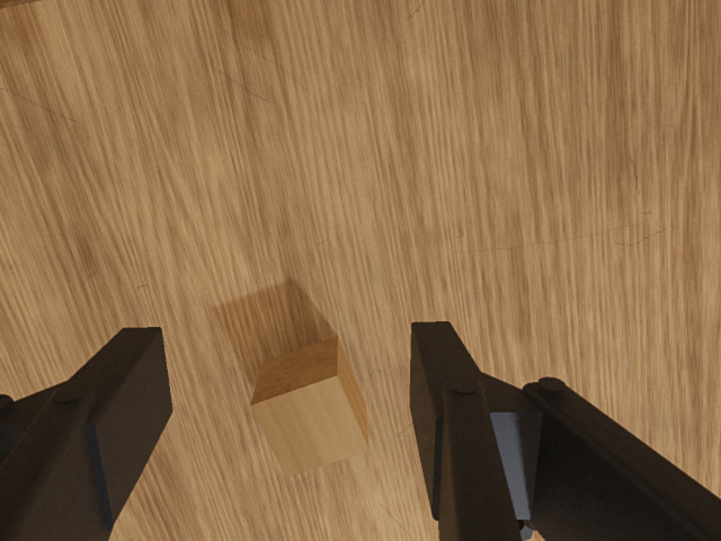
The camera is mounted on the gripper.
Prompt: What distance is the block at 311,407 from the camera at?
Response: about 0.20m

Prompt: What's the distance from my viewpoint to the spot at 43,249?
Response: about 0.22m

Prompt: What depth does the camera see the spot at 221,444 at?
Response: about 0.25m

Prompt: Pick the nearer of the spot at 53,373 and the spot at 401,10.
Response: the spot at 401,10

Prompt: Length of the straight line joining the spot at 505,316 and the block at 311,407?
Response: about 0.09m

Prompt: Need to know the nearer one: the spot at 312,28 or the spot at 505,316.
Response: the spot at 312,28

